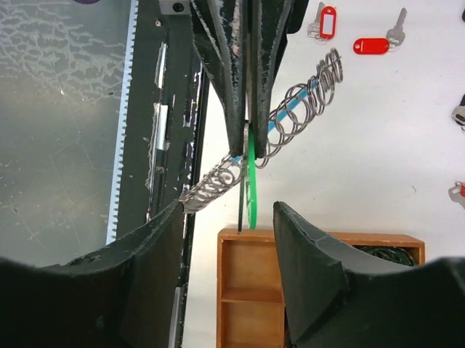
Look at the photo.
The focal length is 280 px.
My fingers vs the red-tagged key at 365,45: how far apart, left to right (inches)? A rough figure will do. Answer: It comes to 8 in to the right.
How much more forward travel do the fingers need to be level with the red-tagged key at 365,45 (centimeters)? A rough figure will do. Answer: 31 cm more.
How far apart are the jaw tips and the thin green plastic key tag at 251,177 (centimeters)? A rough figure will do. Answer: Approximately 3 cm.
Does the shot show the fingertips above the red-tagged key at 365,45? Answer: No.
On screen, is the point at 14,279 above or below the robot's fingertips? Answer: The point at 14,279 appears below the robot's fingertips in the image.
